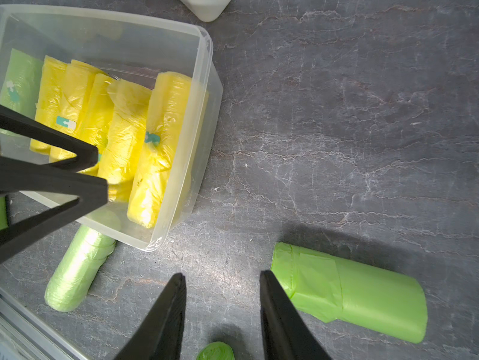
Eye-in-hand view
The green roll at x=334, y=288 lies roughly 0.142 m from the fingertips.
